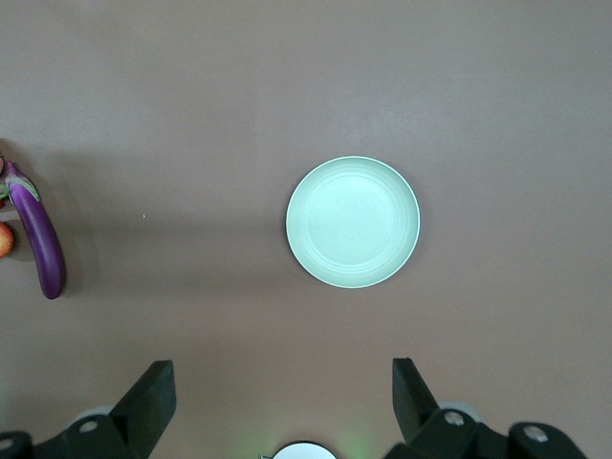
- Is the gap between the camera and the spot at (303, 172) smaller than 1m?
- Yep
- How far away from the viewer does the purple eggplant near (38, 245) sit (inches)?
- 24.9in
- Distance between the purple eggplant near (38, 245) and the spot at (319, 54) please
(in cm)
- 57.6cm
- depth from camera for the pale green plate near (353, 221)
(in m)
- 0.634m
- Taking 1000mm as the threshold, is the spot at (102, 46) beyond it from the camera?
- Nope
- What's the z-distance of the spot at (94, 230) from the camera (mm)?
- 669mm
